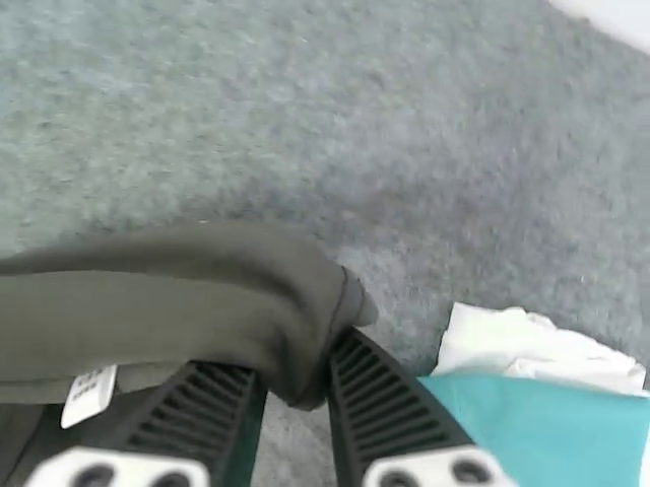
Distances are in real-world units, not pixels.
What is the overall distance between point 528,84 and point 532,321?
5.67 inches

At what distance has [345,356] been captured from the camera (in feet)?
0.364

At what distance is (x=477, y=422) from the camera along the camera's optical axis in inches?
9.56

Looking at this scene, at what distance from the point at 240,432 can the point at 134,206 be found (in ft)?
0.617

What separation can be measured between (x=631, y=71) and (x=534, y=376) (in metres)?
0.205

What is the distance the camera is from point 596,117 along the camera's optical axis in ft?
0.959

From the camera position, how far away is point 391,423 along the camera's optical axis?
8.7 cm

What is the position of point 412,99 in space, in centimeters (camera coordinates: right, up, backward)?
(5.4, 8.2, -27.2)

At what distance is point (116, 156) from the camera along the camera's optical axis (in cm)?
24.8

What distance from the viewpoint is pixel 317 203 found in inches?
10.29

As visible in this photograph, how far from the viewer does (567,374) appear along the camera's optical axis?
0.272m

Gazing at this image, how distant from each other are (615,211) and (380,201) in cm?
15.4

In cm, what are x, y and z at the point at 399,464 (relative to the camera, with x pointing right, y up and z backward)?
(1.3, -3.6, -7.5)

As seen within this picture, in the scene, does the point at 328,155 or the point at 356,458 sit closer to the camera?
the point at 356,458

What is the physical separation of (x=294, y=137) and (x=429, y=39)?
0.332 feet

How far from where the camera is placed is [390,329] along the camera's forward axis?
10.49 inches

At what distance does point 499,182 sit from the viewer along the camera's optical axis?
0.916 ft

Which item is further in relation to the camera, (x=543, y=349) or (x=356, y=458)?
(x=543, y=349)

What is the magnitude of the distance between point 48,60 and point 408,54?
19.8cm

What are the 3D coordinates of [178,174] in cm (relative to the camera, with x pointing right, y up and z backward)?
(-7.7, 3.5, -25.1)

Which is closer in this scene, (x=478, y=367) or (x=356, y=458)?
(x=356, y=458)
